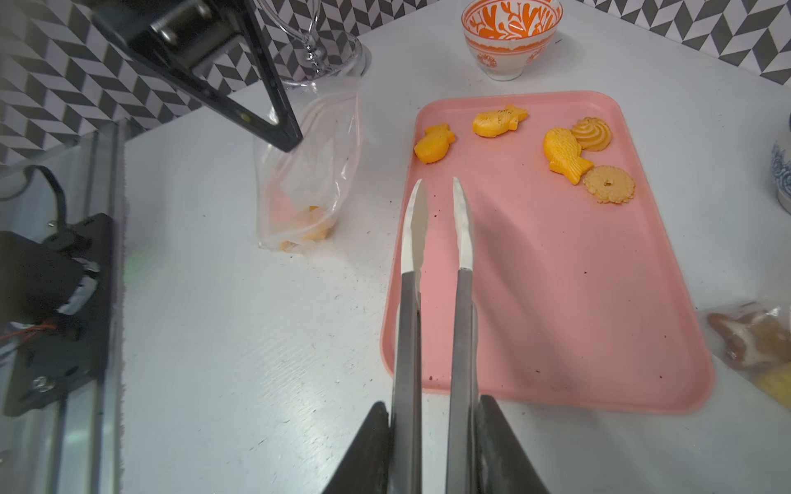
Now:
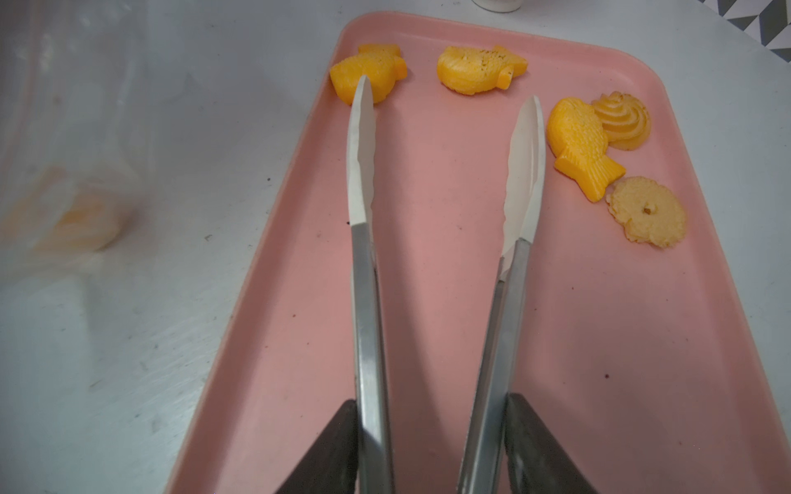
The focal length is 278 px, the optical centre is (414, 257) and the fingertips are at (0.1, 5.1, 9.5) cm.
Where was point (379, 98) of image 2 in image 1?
[440, 157]
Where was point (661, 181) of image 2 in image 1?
[618, 165]
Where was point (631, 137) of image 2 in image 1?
[598, 143]
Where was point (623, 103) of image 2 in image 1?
[589, 124]
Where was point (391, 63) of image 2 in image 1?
[445, 135]
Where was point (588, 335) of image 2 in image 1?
[574, 254]
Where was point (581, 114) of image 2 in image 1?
[561, 136]
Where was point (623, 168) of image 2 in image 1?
[591, 162]
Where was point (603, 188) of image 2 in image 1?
[579, 176]
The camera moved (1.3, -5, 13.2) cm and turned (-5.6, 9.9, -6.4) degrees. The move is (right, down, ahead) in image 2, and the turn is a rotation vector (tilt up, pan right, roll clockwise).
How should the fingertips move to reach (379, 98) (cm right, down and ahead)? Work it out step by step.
Same point in image 1: (440, 157)
Lens distortion: small, but non-square pixels can throw off triangulation
Depth by eye: about 17.7 cm
Right of the camera: about -2.3 cm
Down from the camera: about -9.5 cm
Offset = (right, down, depth) - fingertips = (-2.3, -9.5, 17.7) - (0.1, 5.1, 9.5) = (-2.4, -14.6, 8.2) cm
Between the fingers? no
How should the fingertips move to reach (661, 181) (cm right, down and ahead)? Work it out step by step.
Same point in image 1: (618, 165)
Lens distortion: small
With the camera's turn undone = (618, 165) rotated by (5.6, -9.9, 6.4) degrees = (566, 165)
Shift in x = 566 - 661 = -95 px
Pixels from centre = 566 - 414 = 152 px
Depth = (focal length * move right - pixels from centre * move ahead) / shift = (278 * 1.3 - 152 * 13.2) / (-95) = (361.4 - 2006.4) / (-95) = -1645 / (-95) = 17.3 cm
Right of the camera: about 15.3 cm
Down from the camera: about -4.5 cm
Offset = (right, down, depth) - fingertips = (15.3, -4.5, 17.3) - (0.1, 5.1, 9.5) = (15.2, -9.6, 7.8) cm
Between the fingers? no
